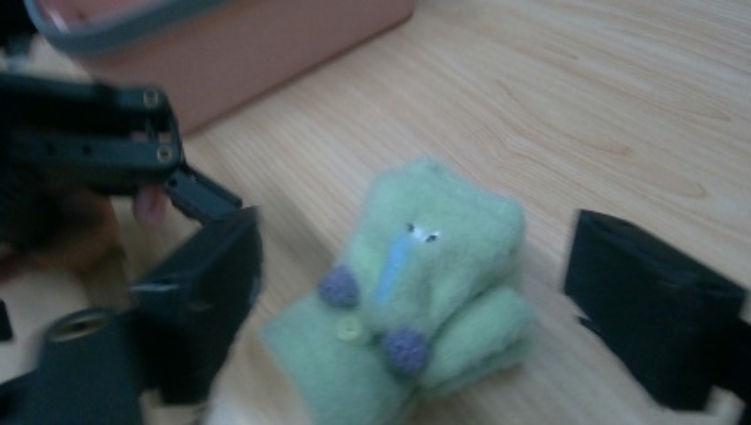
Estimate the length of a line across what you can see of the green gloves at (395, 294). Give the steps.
Real size ≈ 10.7 cm
Edge pixels: (271, 355), (523, 233)
Apparent size = √((523 − 271)² + (355 − 233)²) = 280 px
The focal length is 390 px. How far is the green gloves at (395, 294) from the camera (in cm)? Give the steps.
Depth = focal length × real size ÷ apparent size = 390 × 10.7 ÷ 280 = 14.9 cm
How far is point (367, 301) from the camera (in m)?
0.144
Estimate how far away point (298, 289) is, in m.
0.195
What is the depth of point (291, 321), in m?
0.154
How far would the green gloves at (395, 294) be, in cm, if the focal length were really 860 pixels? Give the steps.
Depth = focal length × real size ÷ apparent size = 860 × 10.7 ÷ 280 = 32.9 cm
